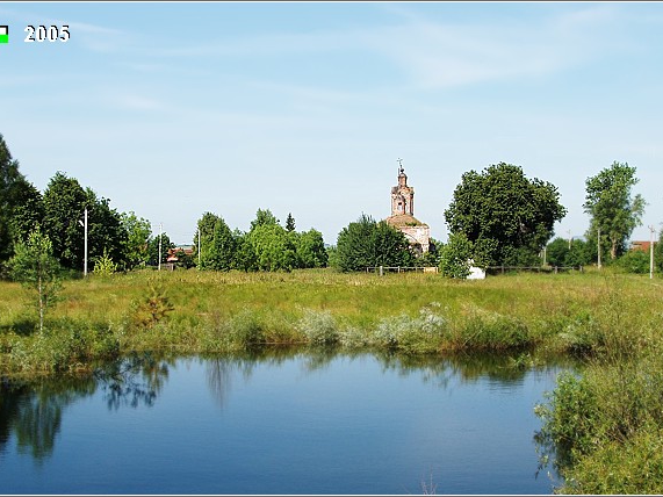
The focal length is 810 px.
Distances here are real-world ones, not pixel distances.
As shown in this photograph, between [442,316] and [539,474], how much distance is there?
14816 millimetres

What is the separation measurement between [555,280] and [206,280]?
18.7 meters

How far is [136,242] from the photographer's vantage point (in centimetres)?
5827

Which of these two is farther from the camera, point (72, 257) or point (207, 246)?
point (207, 246)

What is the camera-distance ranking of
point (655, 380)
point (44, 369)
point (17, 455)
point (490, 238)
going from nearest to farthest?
point (655, 380), point (17, 455), point (44, 369), point (490, 238)

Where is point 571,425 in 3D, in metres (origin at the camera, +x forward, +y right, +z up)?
(15.78, 4.66, -3.44)

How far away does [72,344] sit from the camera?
24104mm

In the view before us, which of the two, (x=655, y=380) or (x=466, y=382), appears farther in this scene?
(x=466, y=382)

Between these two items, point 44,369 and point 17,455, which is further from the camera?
point 44,369

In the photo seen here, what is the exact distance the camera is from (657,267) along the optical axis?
13.8 m

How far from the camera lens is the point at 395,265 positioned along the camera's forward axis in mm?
57347

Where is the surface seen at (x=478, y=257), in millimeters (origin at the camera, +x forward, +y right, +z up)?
(54038, 9799, -579)

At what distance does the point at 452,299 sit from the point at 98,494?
2333 centimetres

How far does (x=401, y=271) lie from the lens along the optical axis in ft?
184

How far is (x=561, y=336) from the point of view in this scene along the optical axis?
91.2 feet

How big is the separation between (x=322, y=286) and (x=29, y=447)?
21.6 meters

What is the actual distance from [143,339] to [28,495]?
1392 centimetres

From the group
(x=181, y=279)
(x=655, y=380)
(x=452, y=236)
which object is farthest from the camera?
(x=452, y=236)

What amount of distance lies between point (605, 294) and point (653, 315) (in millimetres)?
1557

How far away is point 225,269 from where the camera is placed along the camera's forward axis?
55026 mm

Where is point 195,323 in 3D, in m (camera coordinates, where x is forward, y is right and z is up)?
(29.42, -4.92, -2.71)

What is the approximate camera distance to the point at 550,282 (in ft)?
134

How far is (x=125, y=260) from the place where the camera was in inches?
2124
